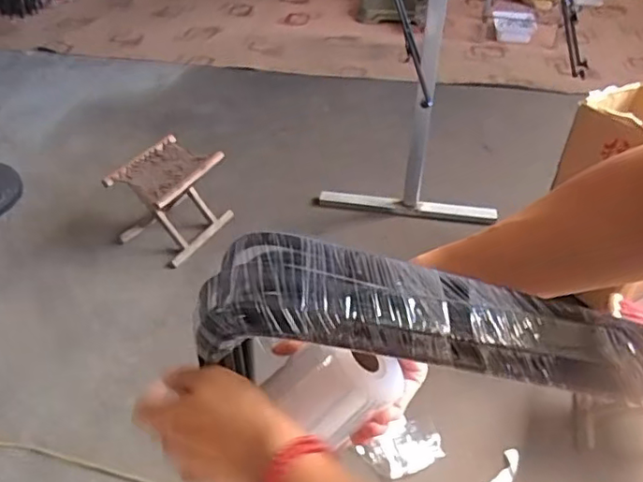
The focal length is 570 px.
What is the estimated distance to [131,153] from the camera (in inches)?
93.12

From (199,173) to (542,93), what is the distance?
1688 mm

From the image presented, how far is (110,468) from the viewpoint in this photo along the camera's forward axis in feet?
4.159

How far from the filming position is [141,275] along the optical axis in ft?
5.655

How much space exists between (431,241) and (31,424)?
4.082 ft

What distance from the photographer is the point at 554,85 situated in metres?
2.644

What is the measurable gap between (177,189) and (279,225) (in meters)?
0.450

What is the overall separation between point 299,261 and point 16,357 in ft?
4.292

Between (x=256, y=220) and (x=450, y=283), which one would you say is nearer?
(x=450, y=283)

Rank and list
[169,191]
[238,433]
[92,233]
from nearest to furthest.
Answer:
[238,433], [169,191], [92,233]

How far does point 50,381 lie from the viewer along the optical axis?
138.3 centimetres

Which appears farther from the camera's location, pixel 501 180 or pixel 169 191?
pixel 501 180

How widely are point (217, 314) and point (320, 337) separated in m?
0.067

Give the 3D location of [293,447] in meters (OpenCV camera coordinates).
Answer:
(-0.015, 0.109, 0.305)

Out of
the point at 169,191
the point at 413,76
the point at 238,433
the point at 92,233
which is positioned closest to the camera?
the point at 238,433

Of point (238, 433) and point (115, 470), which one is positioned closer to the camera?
point (238, 433)

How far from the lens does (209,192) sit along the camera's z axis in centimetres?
204.6

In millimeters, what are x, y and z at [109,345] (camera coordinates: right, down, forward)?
(-538, 265, 1459)

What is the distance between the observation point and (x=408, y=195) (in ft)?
6.604

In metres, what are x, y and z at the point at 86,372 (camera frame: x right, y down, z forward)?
(-0.571, 0.320, 1.403)

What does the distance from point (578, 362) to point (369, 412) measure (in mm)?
137

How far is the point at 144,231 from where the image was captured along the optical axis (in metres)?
1.875

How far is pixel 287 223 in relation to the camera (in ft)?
6.635
